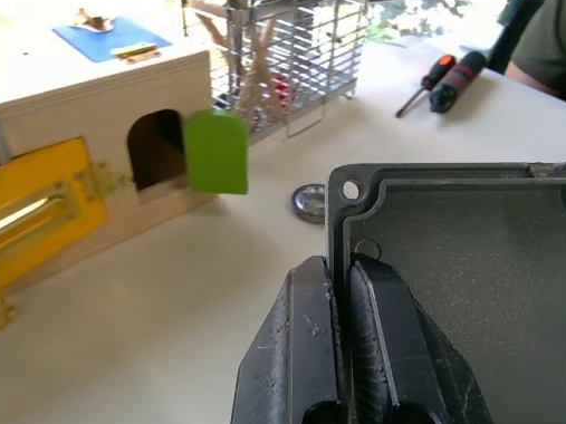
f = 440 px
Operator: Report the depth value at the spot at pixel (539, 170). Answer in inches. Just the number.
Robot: 4
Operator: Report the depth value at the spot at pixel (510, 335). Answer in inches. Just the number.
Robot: 4
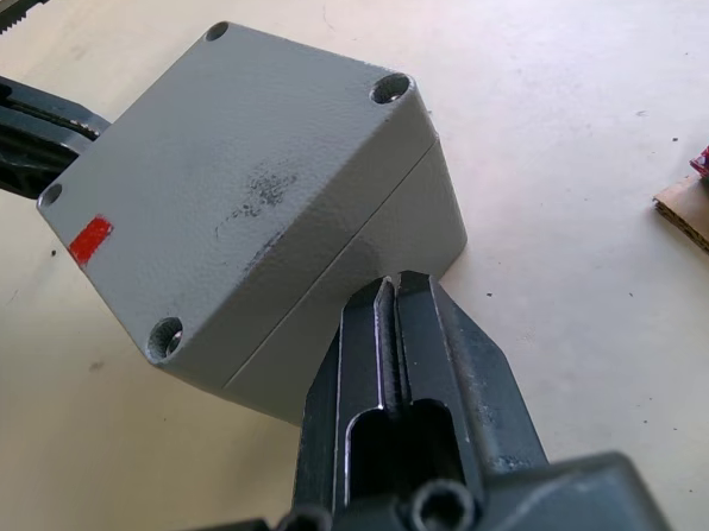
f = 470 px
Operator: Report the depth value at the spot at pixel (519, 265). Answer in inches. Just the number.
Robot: 5
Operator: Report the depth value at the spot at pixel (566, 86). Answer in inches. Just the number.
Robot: 6
